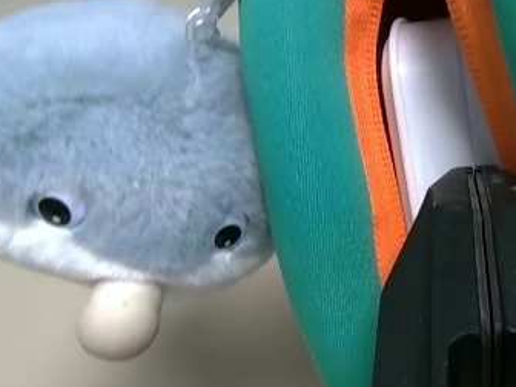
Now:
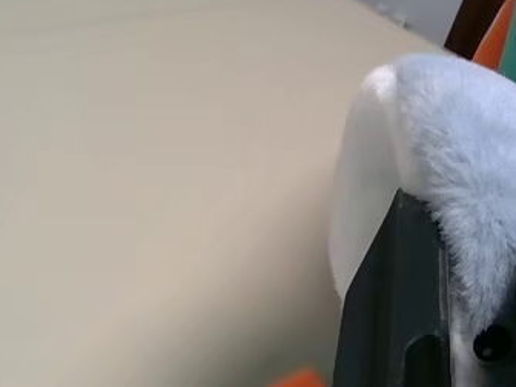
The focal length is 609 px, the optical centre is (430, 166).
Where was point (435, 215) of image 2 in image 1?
moved
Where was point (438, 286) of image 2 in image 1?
on the gripper
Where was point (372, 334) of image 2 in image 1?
on the gripper
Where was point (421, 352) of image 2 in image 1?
on the gripper
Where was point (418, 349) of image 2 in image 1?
on the gripper
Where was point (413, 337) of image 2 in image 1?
on the gripper
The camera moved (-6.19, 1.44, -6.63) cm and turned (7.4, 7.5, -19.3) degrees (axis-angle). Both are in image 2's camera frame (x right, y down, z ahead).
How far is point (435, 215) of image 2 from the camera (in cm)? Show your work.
In image 1: it moved, so can't triangulate
Estimated depth ≈ 10.2 cm
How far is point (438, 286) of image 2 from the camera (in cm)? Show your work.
In image 1: it moves with the camera, so can't triangulate
Estimated depth ≈ 8.8 cm
